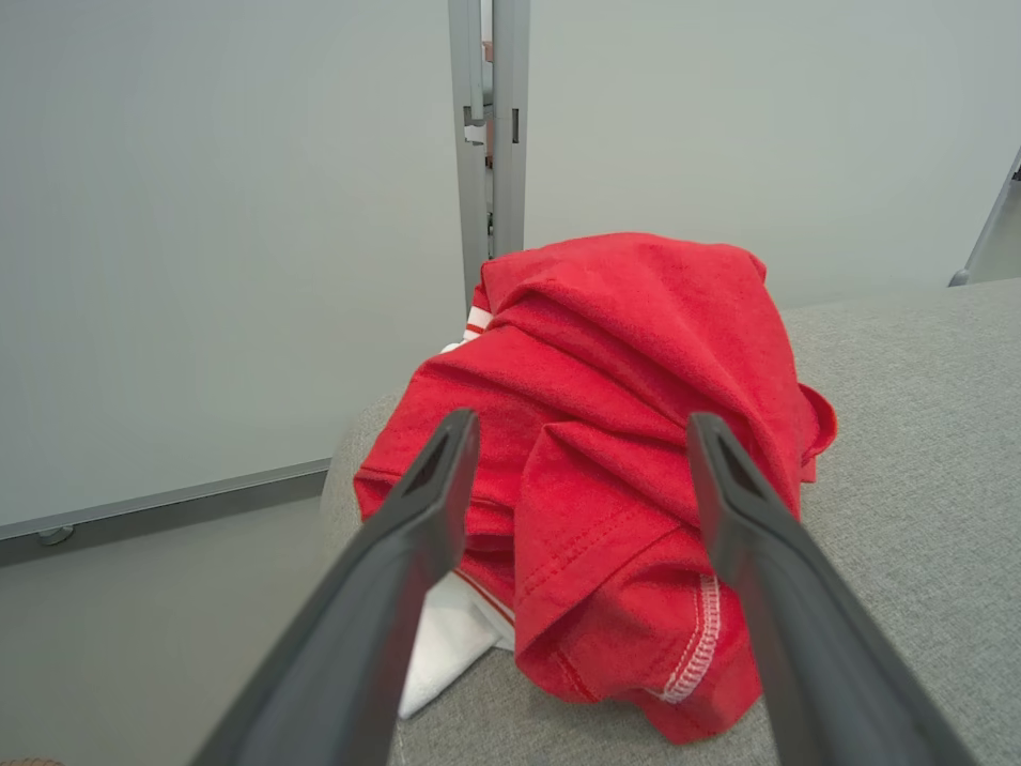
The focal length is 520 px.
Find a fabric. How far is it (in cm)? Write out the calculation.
Pixel: (617, 472)
Opposite edges: (571, 701), (616, 233)
Size in pixels = sqrt((616 - 571)^2 + (701 - 233)^2) = 470 px
Physical size: about 18.0 cm
Distance = focal length * physical size / size in pixels = 520 * 18.0 / 470 = 19.9 cm
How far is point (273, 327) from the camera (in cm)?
59.0
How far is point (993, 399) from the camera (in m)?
0.38
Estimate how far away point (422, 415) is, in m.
0.20
